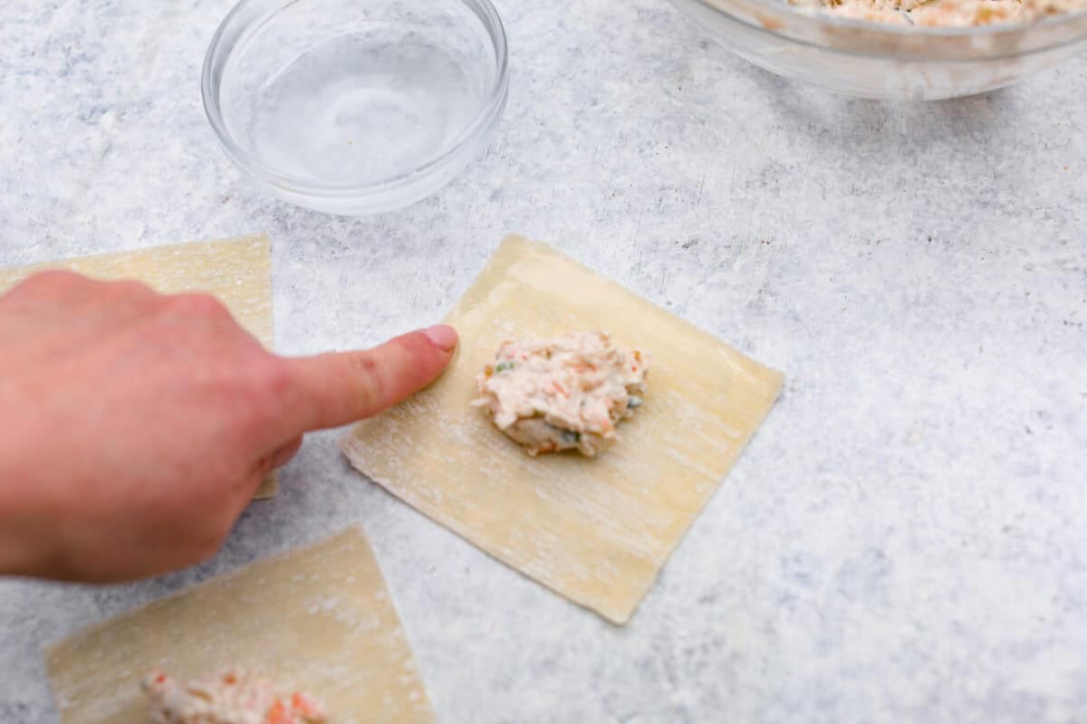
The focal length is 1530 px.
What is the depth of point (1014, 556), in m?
0.434
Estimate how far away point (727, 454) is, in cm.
44.6
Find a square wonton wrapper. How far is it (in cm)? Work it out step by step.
Location: (570, 490)
Endpoints: (341, 445), (759, 423)
Span in pixels = sqrt((759 - 341)^2 + (445 - 423)^2) = 419 px
Real span ≈ 12.2 cm
Distance from the camera = focal length * real span / span in pixels = 1530 * 12.2 / 419 = 44.5 cm
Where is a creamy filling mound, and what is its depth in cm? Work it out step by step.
Location: (563, 392)
Endpoints: (472, 403), (643, 383)
Span in pixels = sqrt((643 - 472)^2 + (403 - 383)^2) = 172 px
Real span ≈ 5.0 cm
Distance from the camera = focal length * real span / span in pixels = 1530 * 5.0 / 172 = 44.5 cm
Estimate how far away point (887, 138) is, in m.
0.498
